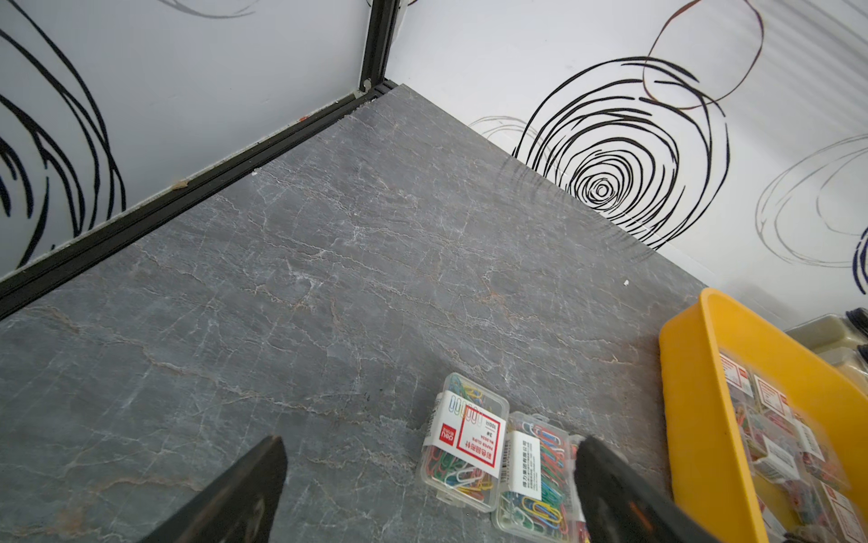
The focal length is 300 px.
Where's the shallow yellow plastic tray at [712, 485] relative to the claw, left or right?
right

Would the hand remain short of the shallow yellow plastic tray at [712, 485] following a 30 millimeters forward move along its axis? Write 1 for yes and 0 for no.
1

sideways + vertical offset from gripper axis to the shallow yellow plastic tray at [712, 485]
right 211 millimeters, then down 146 millimeters

